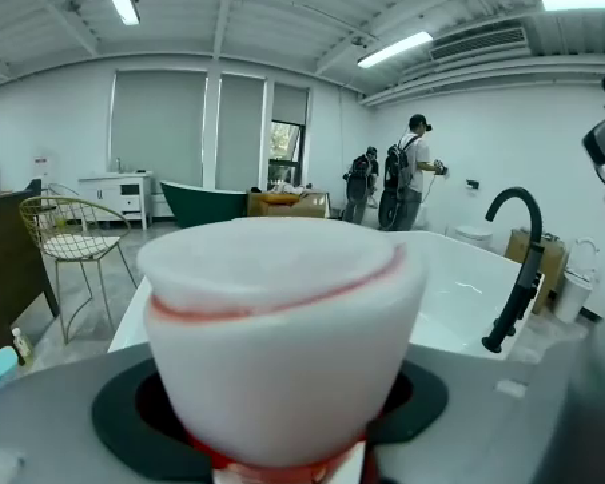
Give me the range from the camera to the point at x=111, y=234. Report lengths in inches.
roughly 71.6 in
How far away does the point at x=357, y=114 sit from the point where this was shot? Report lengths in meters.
roughly 3.628 m
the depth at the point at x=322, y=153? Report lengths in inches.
roughly 140.4 in
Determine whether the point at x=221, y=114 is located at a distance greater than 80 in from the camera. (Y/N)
Y
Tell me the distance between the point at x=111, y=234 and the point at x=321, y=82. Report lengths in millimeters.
roughly 4137 mm
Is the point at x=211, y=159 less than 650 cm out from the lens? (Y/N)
Y
